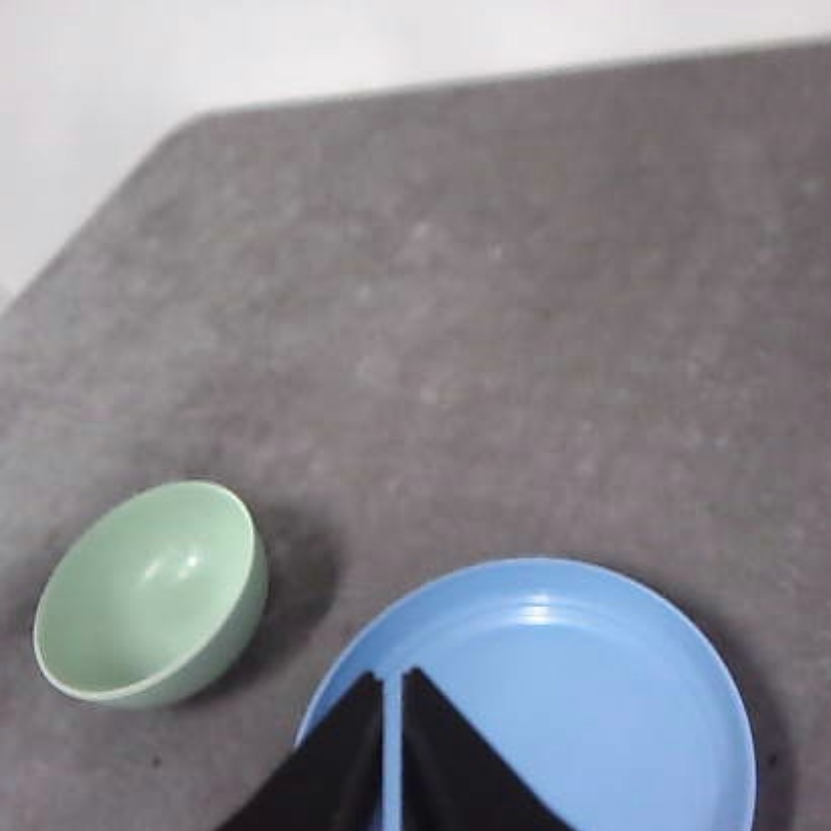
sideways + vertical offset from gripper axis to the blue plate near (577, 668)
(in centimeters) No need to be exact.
It's 9 cm right and 16 cm down in the gripper's frame.
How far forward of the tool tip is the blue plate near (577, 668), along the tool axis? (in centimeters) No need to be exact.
26 cm forward.
